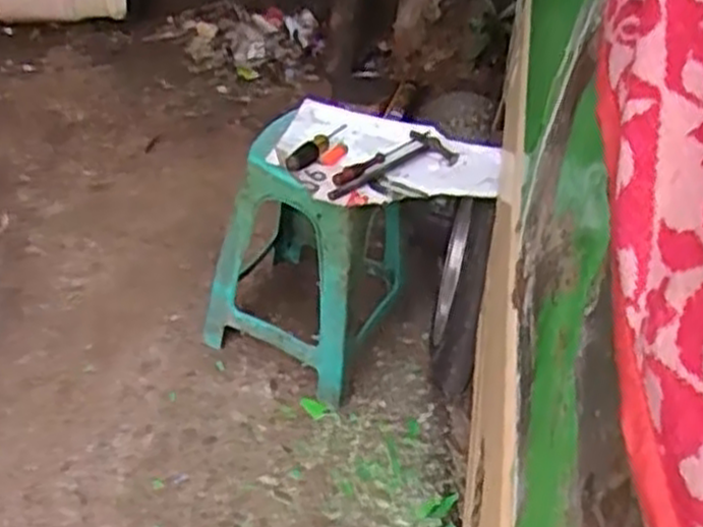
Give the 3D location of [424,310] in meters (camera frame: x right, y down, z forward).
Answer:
(0.160, 0.103, 1.789)

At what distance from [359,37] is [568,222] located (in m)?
1.793

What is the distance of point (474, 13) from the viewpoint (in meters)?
2.263

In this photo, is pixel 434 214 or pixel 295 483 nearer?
pixel 295 483

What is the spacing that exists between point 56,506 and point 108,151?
42.79 inches

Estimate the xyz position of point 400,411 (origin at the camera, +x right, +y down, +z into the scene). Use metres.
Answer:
(0.096, 0.293, 1.618)

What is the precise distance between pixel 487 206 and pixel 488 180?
0.150 feet

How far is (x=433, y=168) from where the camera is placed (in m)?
1.412

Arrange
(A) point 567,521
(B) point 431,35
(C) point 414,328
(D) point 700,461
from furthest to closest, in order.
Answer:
(B) point 431,35 > (C) point 414,328 > (A) point 567,521 > (D) point 700,461

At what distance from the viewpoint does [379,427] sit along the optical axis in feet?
5.124

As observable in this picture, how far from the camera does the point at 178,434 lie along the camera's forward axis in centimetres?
149.4

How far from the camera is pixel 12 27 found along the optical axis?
2399mm

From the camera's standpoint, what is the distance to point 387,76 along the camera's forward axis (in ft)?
8.158

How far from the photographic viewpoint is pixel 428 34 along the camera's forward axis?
2383 mm

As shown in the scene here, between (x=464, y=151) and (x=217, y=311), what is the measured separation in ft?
1.868

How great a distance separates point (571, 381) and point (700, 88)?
0.239m

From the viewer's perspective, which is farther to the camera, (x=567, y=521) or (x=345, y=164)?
(x=345, y=164)

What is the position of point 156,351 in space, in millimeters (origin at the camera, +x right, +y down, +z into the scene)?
(-391, 176, 1619)

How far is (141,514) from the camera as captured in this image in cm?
137.2

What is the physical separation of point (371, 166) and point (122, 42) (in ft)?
4.542

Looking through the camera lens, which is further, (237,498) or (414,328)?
(414,328)

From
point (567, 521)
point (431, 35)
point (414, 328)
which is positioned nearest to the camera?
point (567, 521)

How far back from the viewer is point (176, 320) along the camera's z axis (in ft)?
5.597
